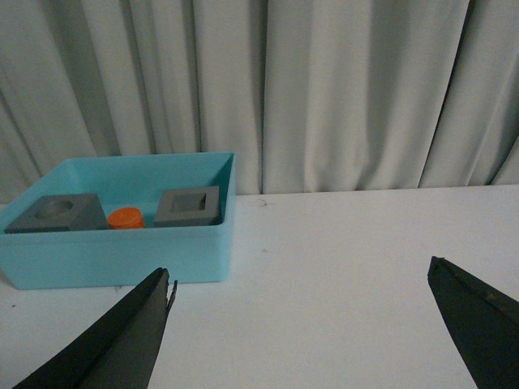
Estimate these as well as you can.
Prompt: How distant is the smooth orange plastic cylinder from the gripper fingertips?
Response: Around 40.9 cm

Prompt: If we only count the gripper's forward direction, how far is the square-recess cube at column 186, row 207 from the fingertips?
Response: Around 33.5 cm

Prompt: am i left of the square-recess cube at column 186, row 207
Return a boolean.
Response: False

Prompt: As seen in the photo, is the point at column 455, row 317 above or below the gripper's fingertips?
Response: Below

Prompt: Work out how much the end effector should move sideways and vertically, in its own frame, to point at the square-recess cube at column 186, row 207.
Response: 11.8 cm left, 18.3 cm down

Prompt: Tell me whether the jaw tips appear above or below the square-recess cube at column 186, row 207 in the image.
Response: Below

